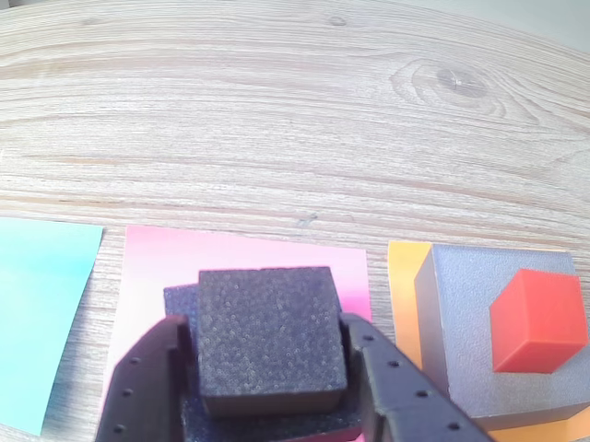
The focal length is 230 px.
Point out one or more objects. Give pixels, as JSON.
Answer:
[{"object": "grey slab", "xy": [466, 314]}, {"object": "tiny red cube", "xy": [539, 320]}, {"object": "orange paper", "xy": [405, 295]}, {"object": "wider black slab", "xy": [182, 302]}, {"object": "small black cube", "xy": [265, 332]}, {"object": "pink paper square", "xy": [241, 251]}]

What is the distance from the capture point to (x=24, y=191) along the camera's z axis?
21.3 centimetres
